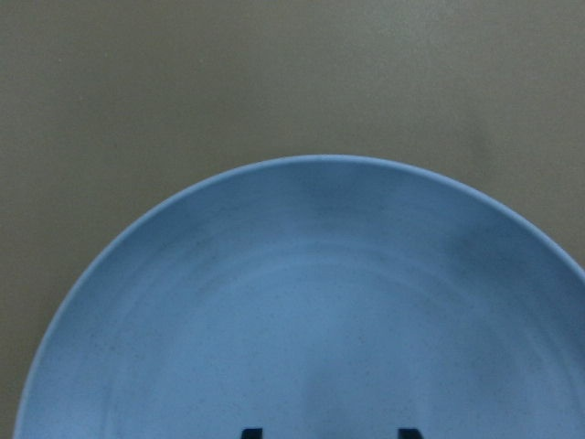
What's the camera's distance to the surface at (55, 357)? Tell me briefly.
It's roughly 16.5 centimeters from the lens.
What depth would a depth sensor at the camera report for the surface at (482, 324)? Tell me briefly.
I'd say 16.6 centimeters.
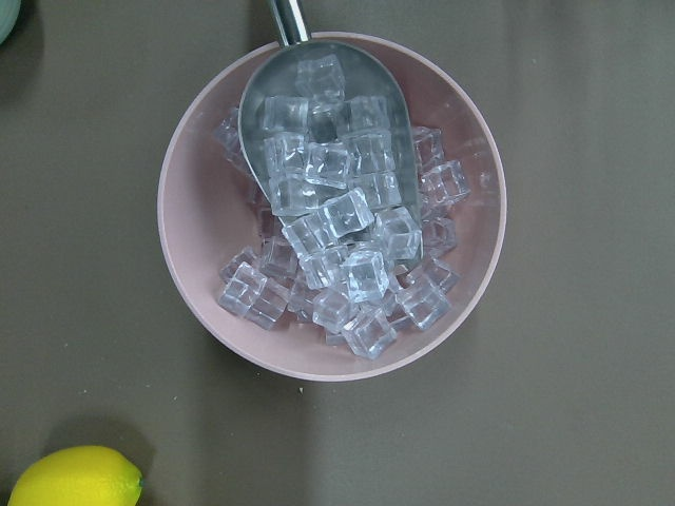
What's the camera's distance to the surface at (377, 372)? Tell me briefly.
It's roughly 27.8 centimeters from the lens.
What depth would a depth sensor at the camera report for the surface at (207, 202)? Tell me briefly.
I'd say 32.8 centimeters.
